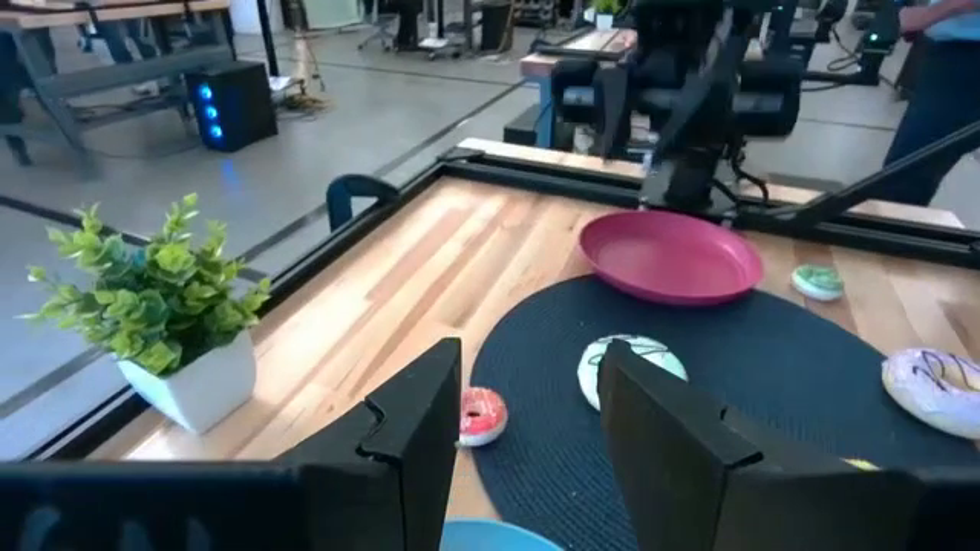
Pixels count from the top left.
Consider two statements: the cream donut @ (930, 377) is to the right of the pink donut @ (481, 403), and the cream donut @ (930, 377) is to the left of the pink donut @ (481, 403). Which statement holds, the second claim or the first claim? the first claim
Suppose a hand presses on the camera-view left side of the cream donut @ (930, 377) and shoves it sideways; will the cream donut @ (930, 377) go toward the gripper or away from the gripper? away from the gripper
